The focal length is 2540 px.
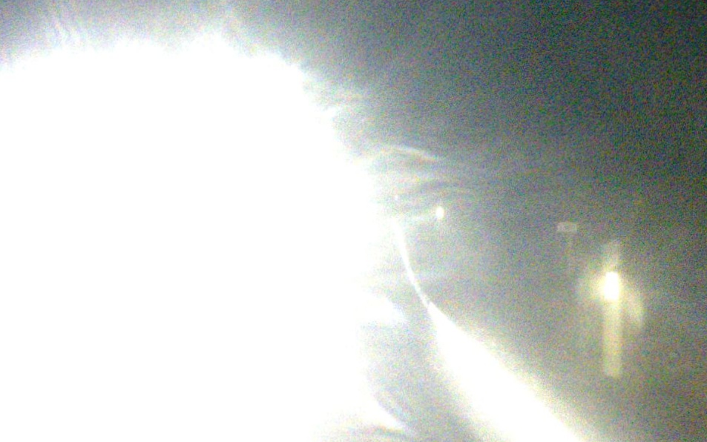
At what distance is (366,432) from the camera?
1543 centimetres

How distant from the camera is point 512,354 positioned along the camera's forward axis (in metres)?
20.3

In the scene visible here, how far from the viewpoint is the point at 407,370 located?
20.1 meters

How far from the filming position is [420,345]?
23.0 metres

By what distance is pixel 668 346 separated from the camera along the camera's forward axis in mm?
20561

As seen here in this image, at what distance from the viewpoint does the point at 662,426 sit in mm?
14373

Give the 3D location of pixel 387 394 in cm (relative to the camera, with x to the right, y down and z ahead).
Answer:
(24, 123, 1807)

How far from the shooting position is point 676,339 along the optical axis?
2147cm

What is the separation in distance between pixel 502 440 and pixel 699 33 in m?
28.0

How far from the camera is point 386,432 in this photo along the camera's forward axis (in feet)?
49.0

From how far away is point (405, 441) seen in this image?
583 inches

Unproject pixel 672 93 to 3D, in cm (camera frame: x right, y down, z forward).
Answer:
(581, -231, 4653)

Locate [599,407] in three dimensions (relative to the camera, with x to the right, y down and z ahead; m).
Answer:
(1.47, 1.11, 15.30)
